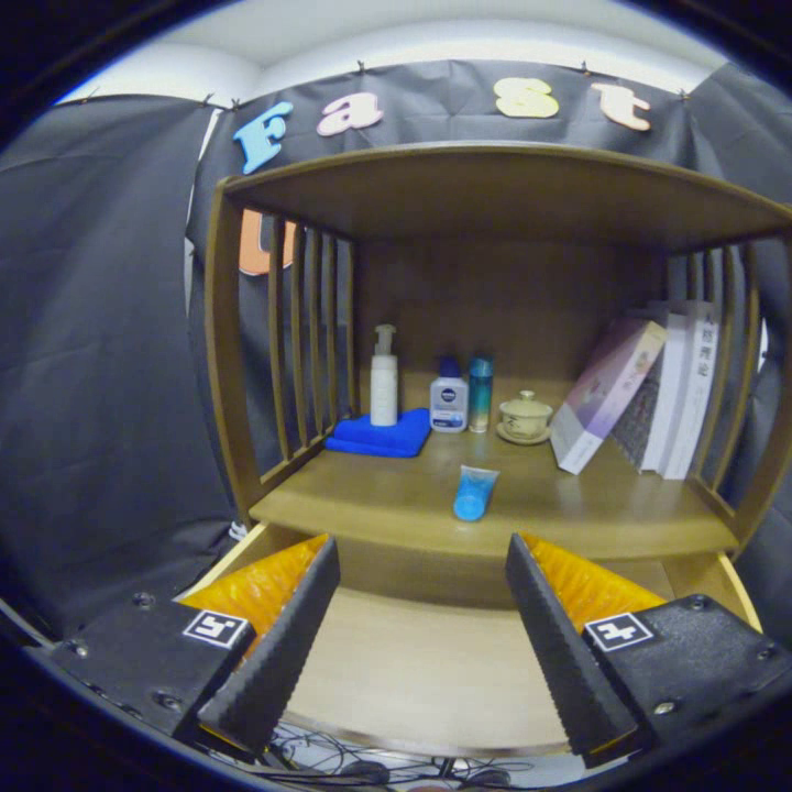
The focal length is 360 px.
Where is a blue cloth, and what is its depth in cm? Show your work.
Pixel: (361, 438)
Opposite edges: (325, 443), (430, 430)
Size in pixels = √((430 − 325)² + (443 − 430)²) = 106 px
Actual size ≈ 16.1 cm
Distance = focal length × actual size / size in pixels = 360 × 16.1 / 106 = 54.7 cm
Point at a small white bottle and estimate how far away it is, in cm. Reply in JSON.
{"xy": [385, 364], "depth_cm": 56.3}
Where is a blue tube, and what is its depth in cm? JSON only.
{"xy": [479, 482], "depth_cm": 36.7}
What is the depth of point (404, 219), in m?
0.420
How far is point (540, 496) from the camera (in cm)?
37.7
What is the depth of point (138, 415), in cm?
78.9
